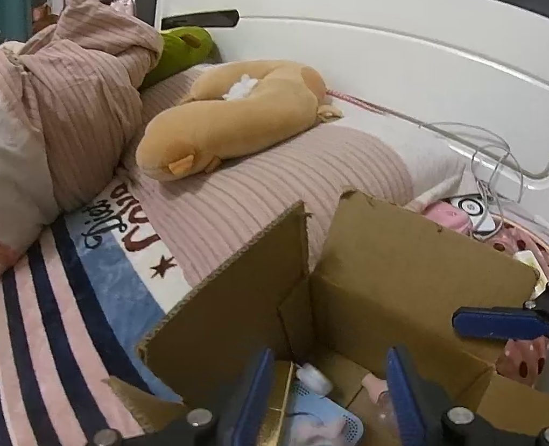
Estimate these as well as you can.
**From this vantage point, how far off is point (272, 196) in millimeters?**
371

**From this vantage point, how far off is point (538, 234) in millimeters?**
387

**From this vantage point, how far off is point (231, 271) in millimeters?**
176

**From this vantage point, how far off is point (271, 268) in millimeters?**
204

**From this vantage point, how far off is point (351, 44) in millimeters?**
581

**From this vantage point, how far off is point (138, 45) in millimeters?**
533

**Distance of point (476, 207) from the lens in millimeters?**
441

**Next, the distance between point (272, 196) and point (351, 44). Measure in millimeters.**
418

